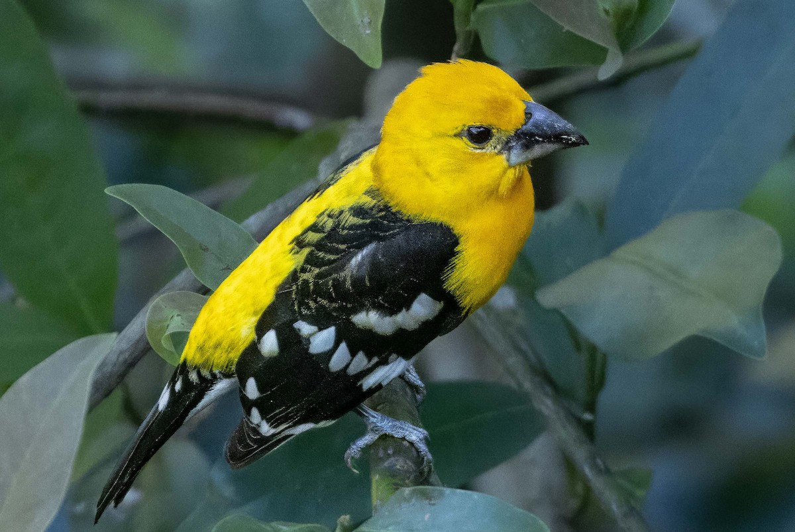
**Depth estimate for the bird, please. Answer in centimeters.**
Around 35.9 cm.

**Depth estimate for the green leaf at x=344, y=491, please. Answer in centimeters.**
Around 37.8 cm.

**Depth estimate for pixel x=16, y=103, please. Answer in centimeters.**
Around 39.2 cm.

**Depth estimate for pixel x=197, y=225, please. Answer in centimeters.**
Around 35.4 cm.

